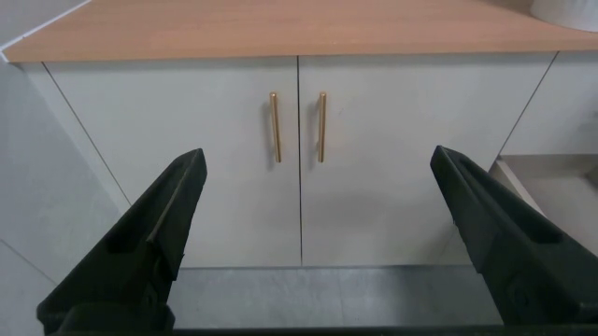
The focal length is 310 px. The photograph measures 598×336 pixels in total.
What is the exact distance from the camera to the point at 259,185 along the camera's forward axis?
65.7 centimetres

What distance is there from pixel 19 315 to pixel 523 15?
3.168 ft

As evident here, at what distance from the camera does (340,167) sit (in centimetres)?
61.9

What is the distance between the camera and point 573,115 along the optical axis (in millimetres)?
537

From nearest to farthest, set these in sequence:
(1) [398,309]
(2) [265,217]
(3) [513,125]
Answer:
(3) [513,125], (2) [265,217], (1) [398,309]

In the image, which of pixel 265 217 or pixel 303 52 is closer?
pixel 303 52

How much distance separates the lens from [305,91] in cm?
49.5

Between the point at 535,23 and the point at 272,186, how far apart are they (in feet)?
1.772

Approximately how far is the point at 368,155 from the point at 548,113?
31.9 cm

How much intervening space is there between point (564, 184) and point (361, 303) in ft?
2.081

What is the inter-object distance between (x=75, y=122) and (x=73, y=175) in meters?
0.108

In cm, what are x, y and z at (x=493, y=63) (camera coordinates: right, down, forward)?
(30.1, -16.0, 46.1)

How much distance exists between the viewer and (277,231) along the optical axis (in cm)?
77.9

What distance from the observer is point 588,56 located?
1.500ft

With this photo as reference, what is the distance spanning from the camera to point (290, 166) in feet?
2.021

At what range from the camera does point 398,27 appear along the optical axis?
0.478 m

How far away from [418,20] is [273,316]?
2.791 feet

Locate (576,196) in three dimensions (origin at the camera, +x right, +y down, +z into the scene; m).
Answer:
(0.691, 0.070, 0.742)

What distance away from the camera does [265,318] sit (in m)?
0.907

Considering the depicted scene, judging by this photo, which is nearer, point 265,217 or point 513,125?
point 513,125

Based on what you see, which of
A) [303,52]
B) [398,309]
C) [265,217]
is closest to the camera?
[303,52]

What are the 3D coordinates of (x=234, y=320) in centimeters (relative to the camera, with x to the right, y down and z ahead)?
(-18.6, 45.6, 90.4)

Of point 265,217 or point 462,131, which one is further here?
point 265,217
